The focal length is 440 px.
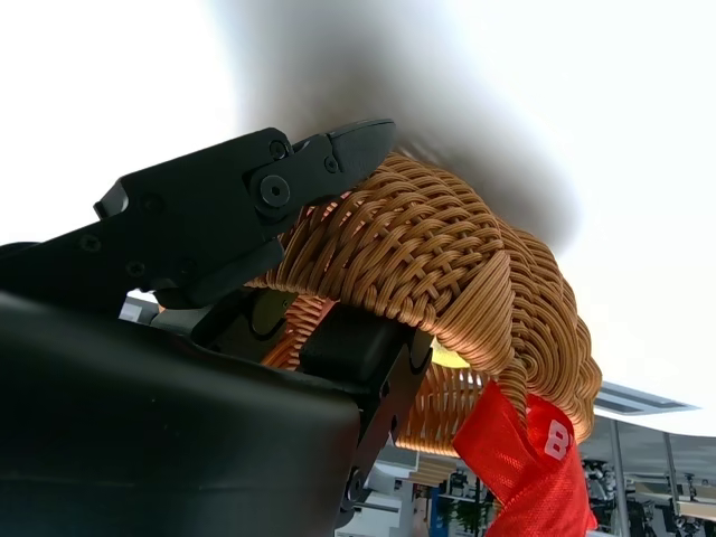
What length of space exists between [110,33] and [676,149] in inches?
8.25

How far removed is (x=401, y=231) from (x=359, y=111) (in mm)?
69

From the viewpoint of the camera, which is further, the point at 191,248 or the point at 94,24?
the point at 94,24

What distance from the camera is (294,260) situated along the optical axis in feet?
0.396

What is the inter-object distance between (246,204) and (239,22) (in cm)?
9.4

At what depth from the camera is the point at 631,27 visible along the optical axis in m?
0.124

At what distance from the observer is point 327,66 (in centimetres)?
15.0

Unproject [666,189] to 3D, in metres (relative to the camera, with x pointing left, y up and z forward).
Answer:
(-0.127, 0.034, 0.181)

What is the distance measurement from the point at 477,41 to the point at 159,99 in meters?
0.128

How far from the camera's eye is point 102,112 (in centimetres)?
19.4

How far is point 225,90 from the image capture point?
170mm

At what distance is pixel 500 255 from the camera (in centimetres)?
12.8

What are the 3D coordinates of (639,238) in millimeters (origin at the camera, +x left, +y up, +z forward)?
(-136, 16, 214)

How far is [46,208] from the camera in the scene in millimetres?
290

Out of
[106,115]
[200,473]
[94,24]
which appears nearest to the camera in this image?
[200,473]

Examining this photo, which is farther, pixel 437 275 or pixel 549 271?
pixel 549 271

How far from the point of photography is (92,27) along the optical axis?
154 millimetres

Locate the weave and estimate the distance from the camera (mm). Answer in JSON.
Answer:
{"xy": [448, 269], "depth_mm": 120}
